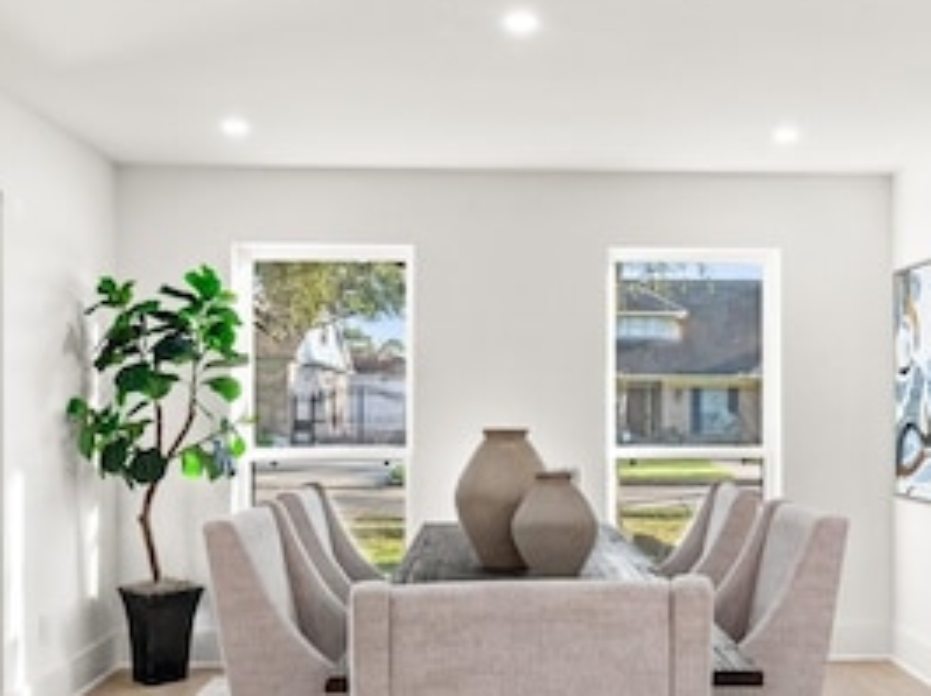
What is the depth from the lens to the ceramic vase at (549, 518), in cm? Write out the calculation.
Edges: (555, 469), (555, 579)
True span across the view ≈ 28.3 cm
Span in the image = 579 - 469 = 110 px
Focal length ≈ 1200 px
Distance = focal length × true span / span in the image = 1200 × 28.3 / 110 = 308.7 cm
